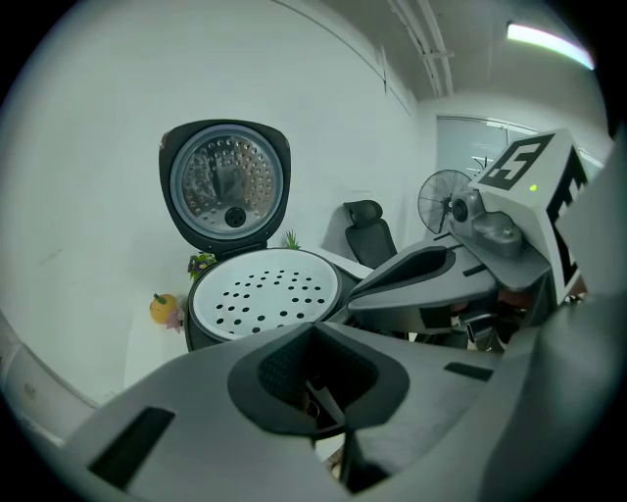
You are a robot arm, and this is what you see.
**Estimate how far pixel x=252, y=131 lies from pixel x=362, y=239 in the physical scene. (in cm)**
About 77.6 cm, straight-line.

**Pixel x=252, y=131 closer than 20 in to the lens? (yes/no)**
yes

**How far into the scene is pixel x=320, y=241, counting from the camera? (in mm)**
Close to 847 mm.

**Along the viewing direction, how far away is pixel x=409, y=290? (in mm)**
Close to 86 mm.

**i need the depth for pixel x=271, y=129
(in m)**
It's 0.249 m away.

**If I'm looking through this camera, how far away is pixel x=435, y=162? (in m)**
I'd estimate 1.683 m.

